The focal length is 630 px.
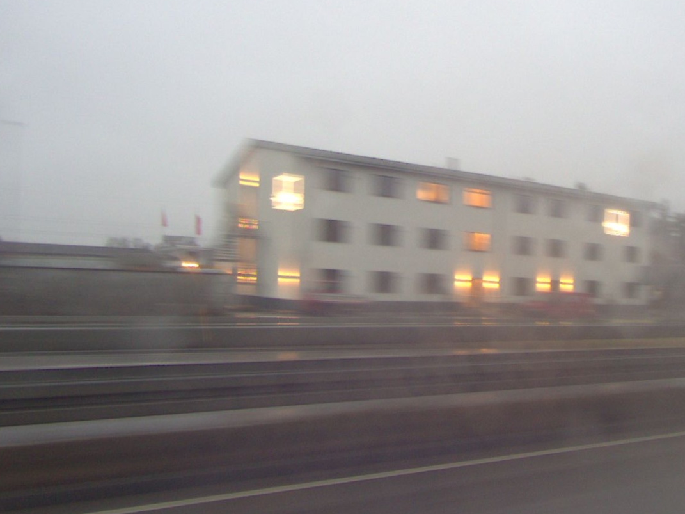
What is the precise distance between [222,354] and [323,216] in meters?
31.8

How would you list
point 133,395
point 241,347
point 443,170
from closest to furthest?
point 133,395
point 241,347
point 443,170

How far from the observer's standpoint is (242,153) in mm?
46041

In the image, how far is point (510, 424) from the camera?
22.8ft

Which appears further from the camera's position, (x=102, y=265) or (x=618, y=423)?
(x=102, y=265)

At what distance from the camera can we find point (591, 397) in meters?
8.35

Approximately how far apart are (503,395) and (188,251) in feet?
78.2

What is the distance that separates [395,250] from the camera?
1586 inches

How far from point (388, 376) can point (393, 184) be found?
3419 centimetres

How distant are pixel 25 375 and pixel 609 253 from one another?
5017cm

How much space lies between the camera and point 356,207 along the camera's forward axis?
3906cm

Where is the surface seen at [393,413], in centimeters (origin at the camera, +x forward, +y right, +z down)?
(723, 60, 175)

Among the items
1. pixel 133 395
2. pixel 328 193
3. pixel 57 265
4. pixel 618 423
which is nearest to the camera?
pixel 133 395

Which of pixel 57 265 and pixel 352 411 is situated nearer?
pixel 352 411

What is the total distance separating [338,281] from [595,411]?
2543 cm

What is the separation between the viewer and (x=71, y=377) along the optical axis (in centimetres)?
538

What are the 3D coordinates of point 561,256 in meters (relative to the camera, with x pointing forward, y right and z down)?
(47.03, 16.82, -0.09)

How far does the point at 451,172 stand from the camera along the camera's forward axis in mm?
42100

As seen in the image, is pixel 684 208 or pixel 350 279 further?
pixel 684 208

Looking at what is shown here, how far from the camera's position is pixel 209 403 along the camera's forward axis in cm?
566

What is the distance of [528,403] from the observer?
778 centimetres

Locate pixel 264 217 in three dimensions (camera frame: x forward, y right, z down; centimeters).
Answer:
(4165, -494, -242)

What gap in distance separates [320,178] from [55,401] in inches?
1310
